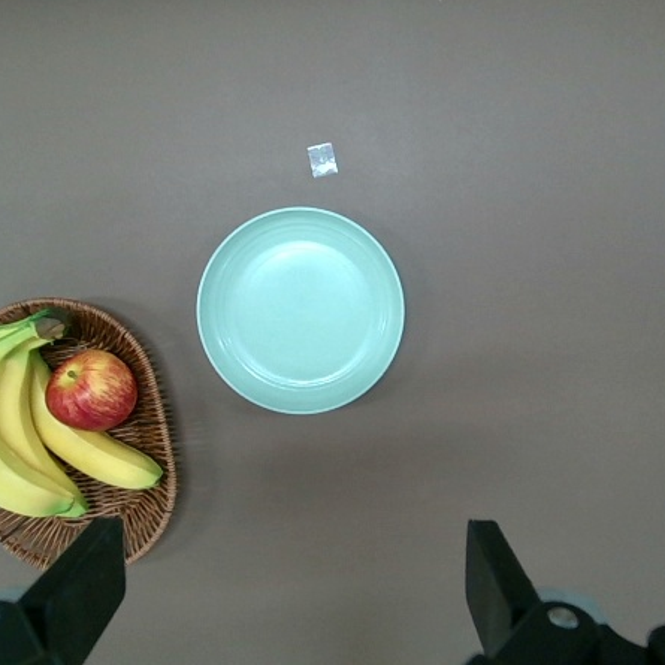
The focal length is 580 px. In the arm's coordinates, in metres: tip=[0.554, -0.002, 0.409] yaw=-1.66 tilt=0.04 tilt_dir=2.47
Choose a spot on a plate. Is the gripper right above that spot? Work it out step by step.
Plate: at (301, 311)
Where the gripper would land: (333, 324)
Gap right in the image ≈ -0.031 m
Gap up in the image ≈ 0.013 m
Image right, in the arm's axes = (cos(yaw), sin(yaw)) = (cos(-1.66), sin(-1.66)) = (-0.089, -0.996)
Image up, in the arm's axes = (-sin(yaw), cos(yaw)) = (0.996, -0.089)
Move = gap right × image right + gap up × image up = -0.031 × (-0.089, -0.996) + 0.013 × (0.996, -0.089) = (0.016, 0.030) m
Target = tip + move = (0.554, -0.002) + (0.016, 0.030) = (0.570, 0.028) m
Distance to move = √(0.016² + 0.030²) = 0.034 m
Lined up (within 0.02 m)? 0.034 ≥ 0.02, so no
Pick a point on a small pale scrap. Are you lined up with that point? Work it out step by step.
Small pale scrap: at (325, 162)
Where the gripper would land: (333, 324)
Gap right in the image ≈ -0.004 m
Gap up in the image ≈ 0.157 m
Image right, in the arm's axes = (cos(yaw), sin(yaw)) = (cos(-1.66), sin(-1.66)) = (-0.089, -0.996)
Image up, in the arm's axes = (-sin(yaw), cos(yaw)) = (0.996, -0.089)
Move = gap right × image right + gap up × image up = -0.004 × (-0.089, -0.996) + 0.157 × (0.996, -0.089) = (0.157, -0.010) m
Target = tip + move = (0.554, -0.002) + (0.157, -0.010) = (0.711, -0.012) m
Distance to move = √(0.157² + (-0.010)²) = 0.157 m
Lined up (within 0.02 m)? 0.157 ≥ 0.02, so no
